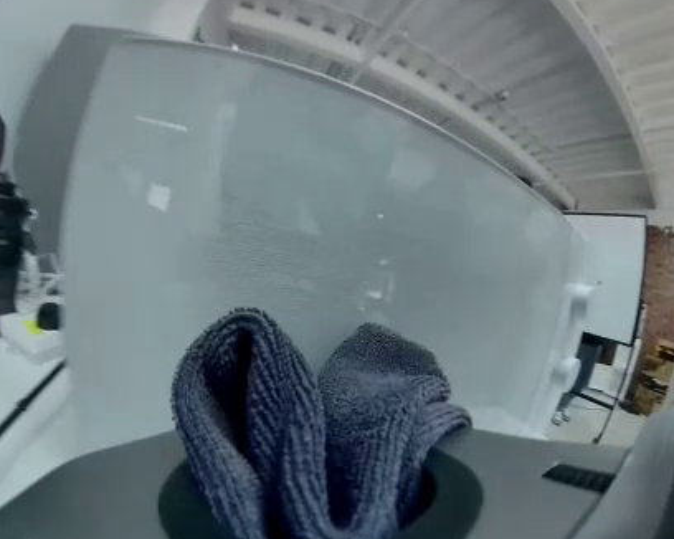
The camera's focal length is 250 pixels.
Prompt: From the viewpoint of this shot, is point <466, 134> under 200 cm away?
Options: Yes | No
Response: No

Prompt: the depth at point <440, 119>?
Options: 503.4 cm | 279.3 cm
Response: 279.3 cm

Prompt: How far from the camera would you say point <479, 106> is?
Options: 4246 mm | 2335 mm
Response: 2335 mm

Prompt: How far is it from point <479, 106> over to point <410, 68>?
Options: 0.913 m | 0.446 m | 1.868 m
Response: 0.913 m

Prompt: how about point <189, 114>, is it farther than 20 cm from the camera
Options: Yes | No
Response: Yes

